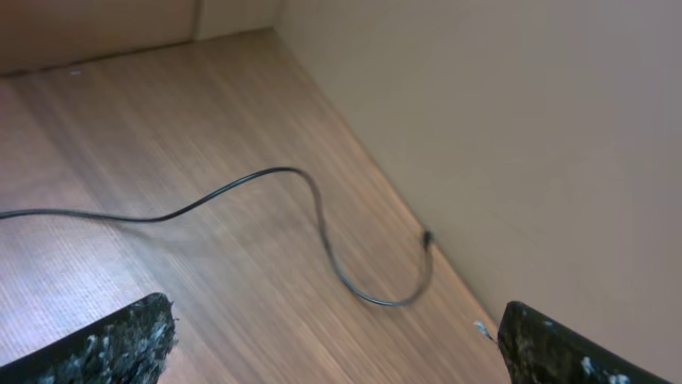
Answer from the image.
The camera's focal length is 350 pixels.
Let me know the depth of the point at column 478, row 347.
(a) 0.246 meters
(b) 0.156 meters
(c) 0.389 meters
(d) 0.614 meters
c
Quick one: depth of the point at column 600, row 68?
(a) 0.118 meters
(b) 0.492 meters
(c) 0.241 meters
c
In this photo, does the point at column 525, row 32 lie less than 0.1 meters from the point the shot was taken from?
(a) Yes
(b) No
b
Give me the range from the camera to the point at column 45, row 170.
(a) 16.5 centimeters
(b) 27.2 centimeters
b
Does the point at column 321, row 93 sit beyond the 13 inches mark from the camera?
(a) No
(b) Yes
b
